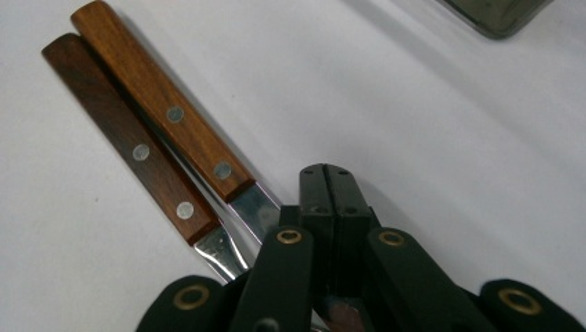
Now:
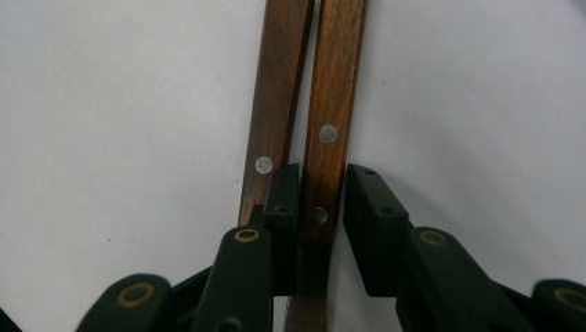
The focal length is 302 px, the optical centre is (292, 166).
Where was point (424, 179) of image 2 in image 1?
[280, 173]
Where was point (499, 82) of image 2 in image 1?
[332, 84]
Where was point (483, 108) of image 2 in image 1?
[322, 106]
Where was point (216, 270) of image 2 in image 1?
on the gripper
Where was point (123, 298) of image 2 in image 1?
on the gripper
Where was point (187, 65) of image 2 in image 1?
[54, 96]
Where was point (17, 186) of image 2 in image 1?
out of view
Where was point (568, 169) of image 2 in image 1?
[405, 150]
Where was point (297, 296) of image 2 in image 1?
on the gripper
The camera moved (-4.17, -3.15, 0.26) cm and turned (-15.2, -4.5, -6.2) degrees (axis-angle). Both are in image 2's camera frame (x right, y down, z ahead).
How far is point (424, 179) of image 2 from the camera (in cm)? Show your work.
Same point in image 1: (280, 173)
Lens distortion: small
Corrected for the turn = (280, 173) rotated by (15.2, 4.5, 6.2) degrees = (308, 91)
Shift in x = 308 − 424 = -116 px
Pixels from centre = 308 − 292 = 16 px
Depth = (focal length × move right − pixels from centre × move ahead) ÷ shift = (302 × (-4.17) − 16 × 0.26) ÷ (-116) = (-1259.34 − 4.16) ÷ (-116) = -1263.5 ÷ (-116) = 10.9 cm
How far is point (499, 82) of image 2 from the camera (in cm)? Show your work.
Same point in image 1: (332, 84)
Lens distortion: small
Corrected for the turn = (332, 84) rotated by (15.2, 4.5, 6.2) degrees = (377, -6)
Shift in x = 377 − 499 = -122 px
Pixels from centre = 377 − 292 = 85 px
Depth = (focal length × move right − pixels from centre × move ahead) ÷ shift = (302 × (-4.17) − 85 × 0.26) ÷ (-122) = (-1259.34 − 22.1) ÷ (-122) = -1281.44 ÷ (-122) = 10.5 cm
